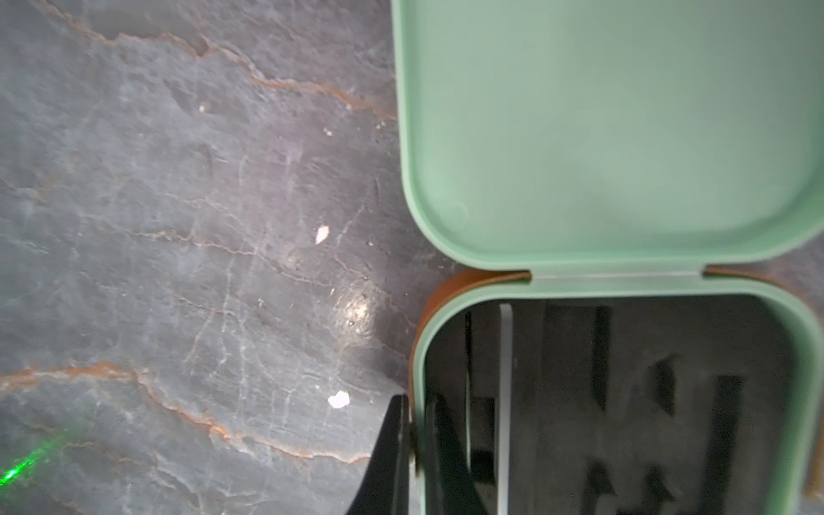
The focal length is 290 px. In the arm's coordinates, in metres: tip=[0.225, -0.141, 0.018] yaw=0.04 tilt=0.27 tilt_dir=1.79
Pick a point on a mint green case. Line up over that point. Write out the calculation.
Mint green case: at (613, 133)
Going straight down, the gripper lands at: (415, 413)
Error right in the picture: about 0.052 m
Error up in the picture: about 0.082 m
Picture right, in the arm's axes = (cos(yaw), sin(yaw)) = (cos(0.04), sin(0.04)) = (0.999, 0.040)
Picture up, in the arm's axes = (-sin(yaw), cos(yaw)) = (-0.040, 0.999)
Move = error right * picture right + error up * picture up = 0.052 * (0.999, 0.040) + 0.082 * (-0.040, 0.999) = (0.049, 0.084) m
Goal = tip + move = (0.225, -0.141) + (0.049, 0.084) = (0.274, -0.057) m
Length of the move = sqrt(0.049^2 + 0.084^2) = 0.097 m
Lined up before moving (within 0.02 m)? 0.097 >= 0.02, so no
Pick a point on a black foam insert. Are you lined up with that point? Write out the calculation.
Black foam insert: at (650, 385)
Going straight down, the gripper lands at: (415, 413)
Error right in the picture: about 0.074 m
Error up in the picture: about 0.012 m
Picture right, in the arm's axes = (cos(yaw), sin(yaw)) = (cos(0.04), sin(0.04)) = (0.999, 0.040)
Picture up, in the arm's axes = (-sin(yaw), cos(yaw)) = (-0.040, 0.999)
Move = error right * picture right + error up * picture up = 0.074 * (0.999, 0.040) + 0.012 * (-0.040, 0.999) = (0.073, 0.015) m
Goal = tip + move = (0.225, -0.141) + (0.073, 0.015) = (0.298, -0.126) m
Length of the move = sqrt(0.073^2 + 0.015^2) = 0.075 m
Lined up (within 0.02 m)? 0.075 >= 0.02, so no
